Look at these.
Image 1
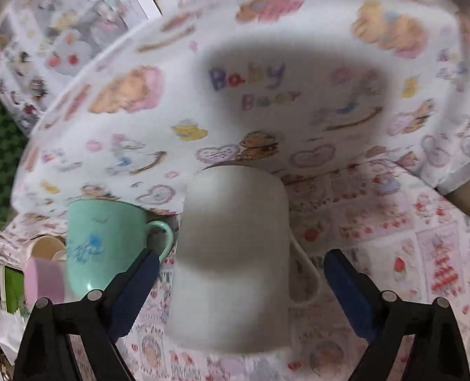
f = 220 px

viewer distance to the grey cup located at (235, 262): 107mm.
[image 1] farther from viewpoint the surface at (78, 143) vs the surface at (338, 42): The surface at (78, 143).
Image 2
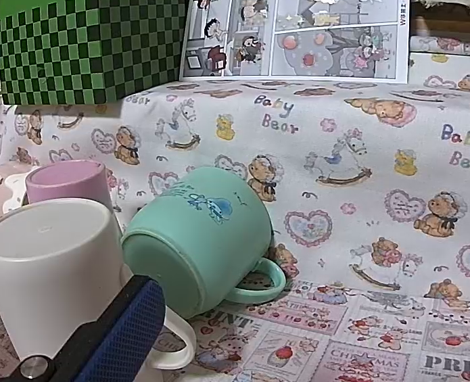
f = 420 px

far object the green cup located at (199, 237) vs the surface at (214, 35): The surface at (214, 35).
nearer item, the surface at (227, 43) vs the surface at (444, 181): The surface at (444, 181).
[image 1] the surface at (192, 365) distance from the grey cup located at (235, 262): 145mm.
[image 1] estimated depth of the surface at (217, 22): 75mm.
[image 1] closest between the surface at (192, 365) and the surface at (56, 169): The surface at (56, 169).
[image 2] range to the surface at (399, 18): 327mm.
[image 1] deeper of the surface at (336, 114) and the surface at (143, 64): The surface at (336, 114).
